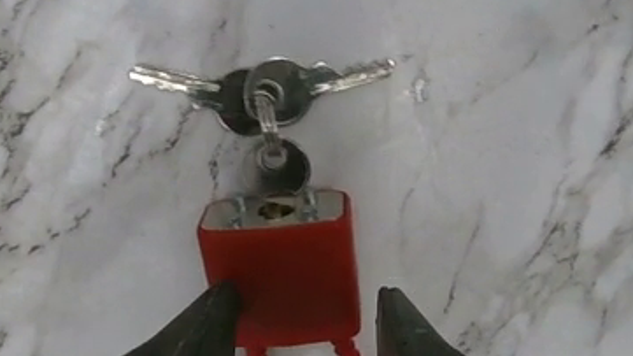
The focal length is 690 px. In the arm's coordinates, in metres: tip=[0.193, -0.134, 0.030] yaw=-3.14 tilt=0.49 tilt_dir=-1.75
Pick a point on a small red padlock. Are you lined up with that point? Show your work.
Small red padlock: at (283, 248)
Spot straight below the gripper: (306, 296)
Gap right in the picture ≈ -0.005 m
Gap up in the picture ≈ 0.012 m
Picture right, in the arm's axes = (cos(yaw), sin(yaw)) = (cos(-3.14), sin(-3.14)) = (-1.000, -0.002)
Picture up, in the arm's axes = (-sin(yaw), cos(yaw)) = (0.002, -1.000)
Move = gap right × picture right + gap up × picture up = -0.005 × (-1.000, -0.002) + 0.012 × (0.002, -1.000) = (0.005, -0.012) m
Target = tip + move = (0.193, -0.134) + (0.005, -0.012) = (0.198, -0.146) m
Distance to move = √(0.005² + (-0.012)²) = 0.013 m
Lined up (within 0.02 m)? 0.013 < 0.02, so yes
